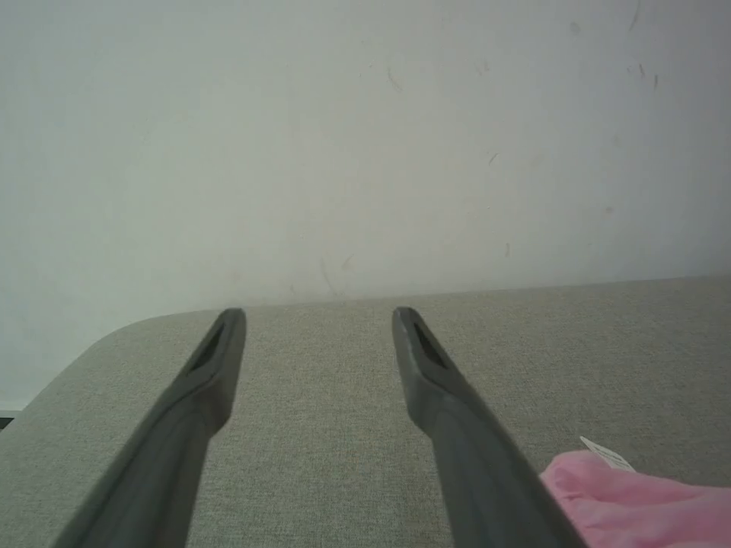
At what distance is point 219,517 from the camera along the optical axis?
0.217 meters

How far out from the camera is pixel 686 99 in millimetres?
447

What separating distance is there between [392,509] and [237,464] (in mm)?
107

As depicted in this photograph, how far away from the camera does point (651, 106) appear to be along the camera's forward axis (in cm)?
45.1

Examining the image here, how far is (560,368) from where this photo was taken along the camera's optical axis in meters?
0.296

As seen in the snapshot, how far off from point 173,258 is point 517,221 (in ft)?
1.692

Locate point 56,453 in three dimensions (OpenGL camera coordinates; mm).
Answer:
(-249, -146, -277)

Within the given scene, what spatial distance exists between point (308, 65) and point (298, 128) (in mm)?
74

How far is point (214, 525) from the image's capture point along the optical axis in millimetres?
213

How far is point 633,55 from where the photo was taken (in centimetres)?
42.5

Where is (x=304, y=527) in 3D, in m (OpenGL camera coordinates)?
(-0.034, -0.142, -0.208)

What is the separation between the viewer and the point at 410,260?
56.4 centimetres

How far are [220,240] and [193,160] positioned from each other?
12.2 centimetres

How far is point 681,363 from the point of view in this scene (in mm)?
287

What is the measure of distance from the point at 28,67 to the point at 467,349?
2.067ft

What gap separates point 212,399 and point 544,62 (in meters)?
0.501

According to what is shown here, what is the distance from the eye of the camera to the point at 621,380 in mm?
277

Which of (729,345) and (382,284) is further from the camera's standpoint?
(382,284)

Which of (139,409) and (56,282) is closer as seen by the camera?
(139,409)

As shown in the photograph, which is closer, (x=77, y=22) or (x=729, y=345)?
(x=729, y=345)

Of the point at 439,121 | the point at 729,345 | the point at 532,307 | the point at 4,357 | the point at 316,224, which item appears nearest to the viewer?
the point at 729,345

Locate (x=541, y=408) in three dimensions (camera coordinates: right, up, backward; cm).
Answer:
(11.8, -9.0, -26.2)

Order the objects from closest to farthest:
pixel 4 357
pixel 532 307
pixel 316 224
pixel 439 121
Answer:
pixel 532 307
pixel 439 121
pixel 316 224
pixel 4 357
